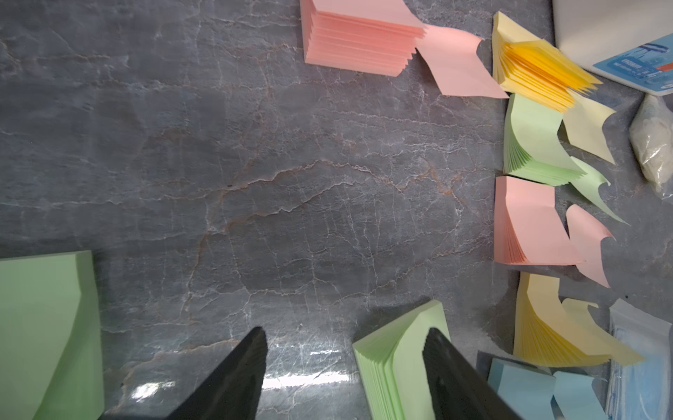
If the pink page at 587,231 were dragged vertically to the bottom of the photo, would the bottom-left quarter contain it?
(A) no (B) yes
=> (A) no
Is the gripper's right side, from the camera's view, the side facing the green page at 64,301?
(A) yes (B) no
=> (B) no
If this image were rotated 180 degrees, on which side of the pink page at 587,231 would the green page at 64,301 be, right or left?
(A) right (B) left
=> (A) right
